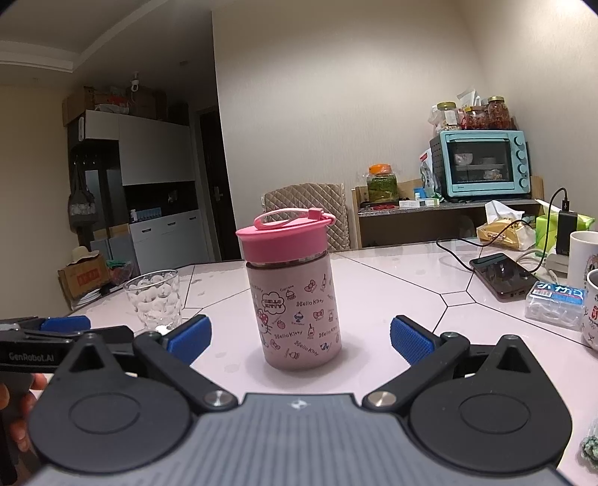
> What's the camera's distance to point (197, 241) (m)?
3.02
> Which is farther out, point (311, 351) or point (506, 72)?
point (506, 72)
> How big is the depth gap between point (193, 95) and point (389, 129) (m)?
1.39
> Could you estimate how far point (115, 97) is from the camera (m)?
1.81
